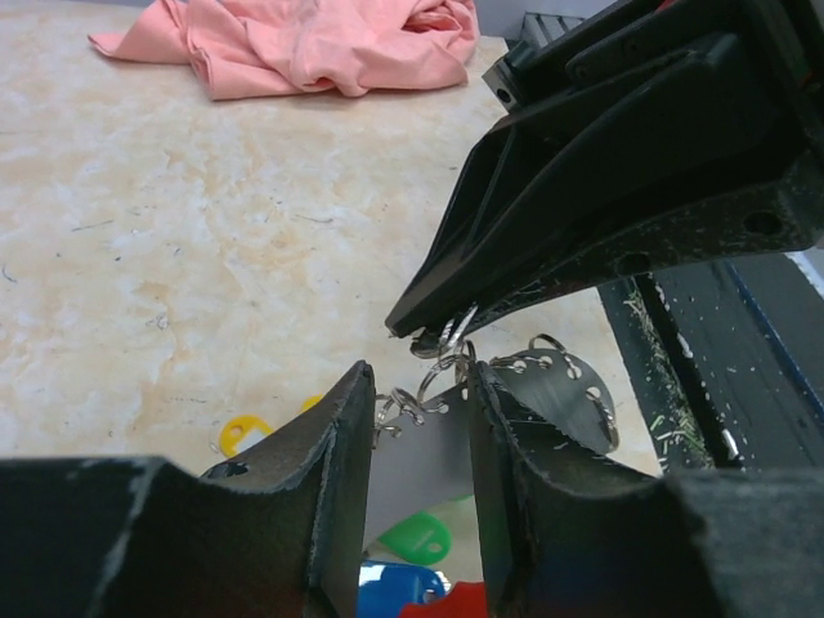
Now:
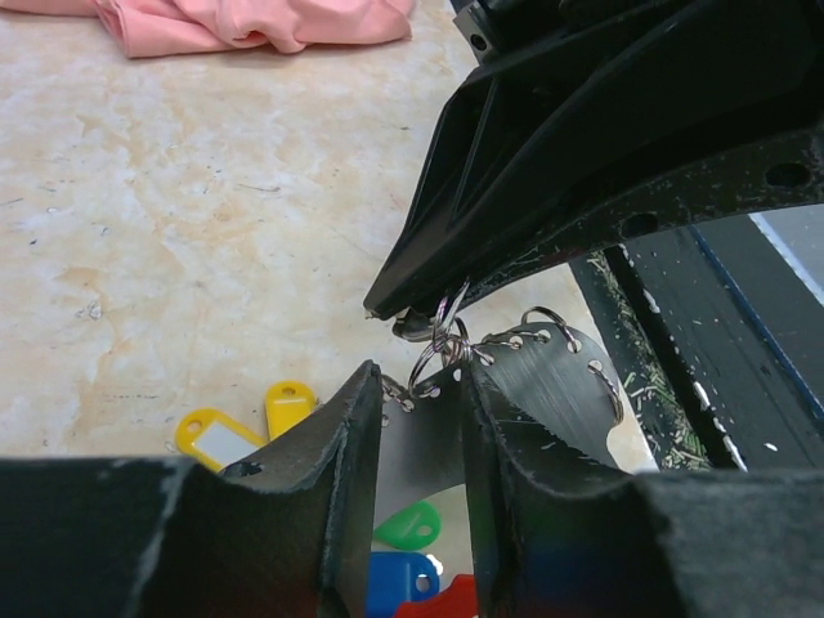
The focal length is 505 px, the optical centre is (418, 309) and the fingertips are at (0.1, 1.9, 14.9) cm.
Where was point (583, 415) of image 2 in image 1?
[581, 437]
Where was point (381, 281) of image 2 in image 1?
[402, 303]
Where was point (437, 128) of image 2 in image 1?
[463, 169]
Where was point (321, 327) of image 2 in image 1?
[358, 350]
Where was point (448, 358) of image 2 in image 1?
[458, 377]
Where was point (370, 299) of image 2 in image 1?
[390, 318]
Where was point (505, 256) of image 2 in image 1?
[510, 286]
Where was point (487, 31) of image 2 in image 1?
[511, 86]
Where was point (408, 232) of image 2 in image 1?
[430, 261]
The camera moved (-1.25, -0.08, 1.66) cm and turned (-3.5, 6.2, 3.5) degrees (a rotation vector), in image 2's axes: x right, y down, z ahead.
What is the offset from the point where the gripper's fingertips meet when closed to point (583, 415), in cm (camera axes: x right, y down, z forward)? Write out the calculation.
In image 1: (581, 437)
Lens distortion: small
With the camera's turn undone = (581, 437) rotated by (3.5, -6.2, -3.5) degrees = (527, 393)
Parallax in x = 527 − 583 = -56 px
Pixels from centre = 527 − 418 = 109 px
Depth = (focal length × move right − pixels from centre × move ahead) ÷ parallax = (505 × (-1.25) − 109 × 1.66) ÷ (-56) = (-631.25 − 180.94) ÷ (-56) = -812.19 ÷ (-56) = 14.5 cm
Right of the camera = (x − centre x) × depth ÷ focal length = (583 − 418) × 14.5 ÷ 505 = 4.7 cm
Down from the camera = (y − centre y) × depth ÷ focal length = (415 − 309) × 14.5 ÷ 505 = 3.0 cm
From the fingertips = (right, down, depth) − fingertips = (4.7, 3.0, 14.5) − (0.1, 1.9, 14.9) = (4.6, 1.1, -0.4) cm
If I closed now, would that point be between the fingertips? maybe
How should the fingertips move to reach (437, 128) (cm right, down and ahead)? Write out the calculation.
In image 1: (463, 169)
Lens distortion: small
With the camera's turn undone = (463, 169) rotated by (3.5, -6.2, -3.5) degrees = (399, 135)
Parallax in x = 399 − 437 = -38 px
Pixels from centre = 399 − 418 = -19 px
Depth = (focal length × move right − pixels from centre × move ahead) ÷ parallax = (505 × (-1.25) − (-19) × 1.66) ÷ (-38) = (-631.25 − (-31.54)) ÷ (-38) = -599.71 ÷ (-38) = 15.8 cm
Right of the camera = (x − centre x) × depth ÷ focal length = (437 − 418) × 15.8 ÷ 505 = 0.6 cm
Down from the camera = (y − centre y) × depth ÷ focal length = (128 − 309) × 15.8 ÷ 505 = -5.7 cm
From the fingertips = (right, down, depth) − fingertips = (0.6, -5.7, 15.8) − (0.1, 1.9, 14.9) = (0.5, -7.6, 0.9) cm
If I closed now, would that point be between the fingertips? no
